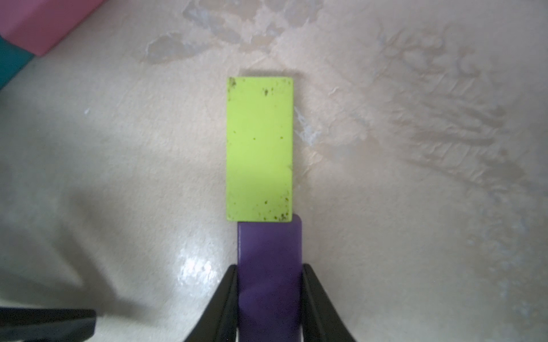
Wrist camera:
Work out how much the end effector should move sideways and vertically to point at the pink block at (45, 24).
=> Jog 4.3 inches left and 4.1 inches up.
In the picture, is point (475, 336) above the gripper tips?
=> No.
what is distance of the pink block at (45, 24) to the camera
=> Looks like 3.6 inches.
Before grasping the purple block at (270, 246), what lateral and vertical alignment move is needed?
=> 0.0 inches left and 0.7 inches up should do it.
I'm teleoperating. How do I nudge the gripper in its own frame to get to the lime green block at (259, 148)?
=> 0.2 inches left, 2.2 inches up and 0.7 inches forward from the fingertips.
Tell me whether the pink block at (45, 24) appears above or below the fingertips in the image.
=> In the image, the pink block at (45, 24) is above the fingertips.
